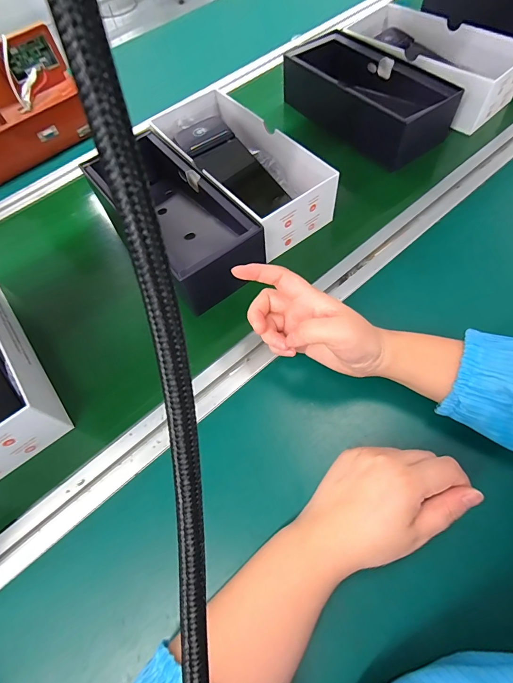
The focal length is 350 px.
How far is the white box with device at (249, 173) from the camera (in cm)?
47.3
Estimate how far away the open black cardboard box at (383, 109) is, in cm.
54.1
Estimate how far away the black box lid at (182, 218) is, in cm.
44.5
